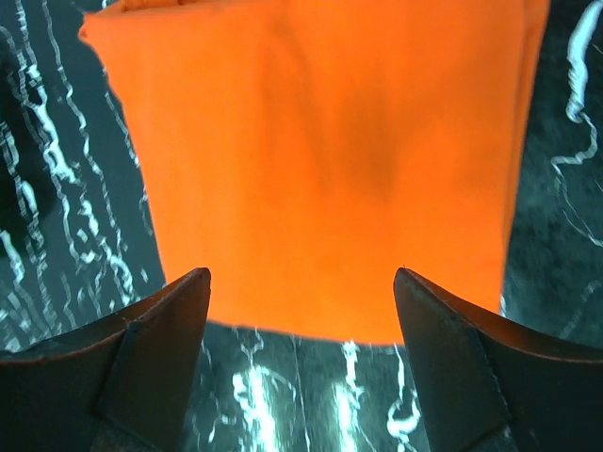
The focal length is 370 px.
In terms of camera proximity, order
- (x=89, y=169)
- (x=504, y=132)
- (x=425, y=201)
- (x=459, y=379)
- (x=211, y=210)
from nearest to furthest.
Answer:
(x=459, y=379) < (x=504, y=132) < (x=425, y=201) < (x=211, y=210) < (x=89, y=169)

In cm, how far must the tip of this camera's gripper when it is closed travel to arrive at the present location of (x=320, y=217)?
6.2

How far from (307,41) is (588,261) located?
0.182m

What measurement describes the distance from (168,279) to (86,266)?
0.394 feet

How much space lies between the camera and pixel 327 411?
28.7 cm

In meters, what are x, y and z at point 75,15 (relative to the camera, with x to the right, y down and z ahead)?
(-0.158, -0.148, 0.251)

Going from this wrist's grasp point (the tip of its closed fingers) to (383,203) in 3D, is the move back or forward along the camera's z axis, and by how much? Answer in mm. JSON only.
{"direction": "forward", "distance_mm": 44}

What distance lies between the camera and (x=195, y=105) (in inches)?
8.09

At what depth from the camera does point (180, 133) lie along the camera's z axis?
0.709 ft

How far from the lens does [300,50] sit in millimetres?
180

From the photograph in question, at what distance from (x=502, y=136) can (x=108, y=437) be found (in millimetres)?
181

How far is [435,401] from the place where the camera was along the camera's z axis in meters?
0.105

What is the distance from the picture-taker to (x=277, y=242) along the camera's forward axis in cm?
21.6

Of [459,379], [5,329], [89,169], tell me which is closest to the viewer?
[459,379]

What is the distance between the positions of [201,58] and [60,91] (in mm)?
155

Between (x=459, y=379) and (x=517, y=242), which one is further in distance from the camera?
(x=517, y=242)

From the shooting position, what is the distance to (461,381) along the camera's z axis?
0.088m

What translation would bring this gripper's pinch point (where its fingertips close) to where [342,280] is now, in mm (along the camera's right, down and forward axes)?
(23, 9, 62)

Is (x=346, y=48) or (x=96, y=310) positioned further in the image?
(x=96, y=310)

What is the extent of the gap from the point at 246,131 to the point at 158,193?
82mm

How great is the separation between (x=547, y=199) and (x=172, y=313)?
186 millimetres

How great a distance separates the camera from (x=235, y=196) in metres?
0.217

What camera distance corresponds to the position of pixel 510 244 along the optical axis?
20.1 centimetres

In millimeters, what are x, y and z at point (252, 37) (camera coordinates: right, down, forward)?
(-27, -96, 183)

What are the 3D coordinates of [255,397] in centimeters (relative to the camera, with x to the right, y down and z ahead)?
(-4.2, 14.2, 31.0)

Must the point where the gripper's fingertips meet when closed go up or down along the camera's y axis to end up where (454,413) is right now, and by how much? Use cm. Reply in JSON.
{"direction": "down", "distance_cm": 2.7}

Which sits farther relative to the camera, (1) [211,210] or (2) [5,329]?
(2) [5,329]
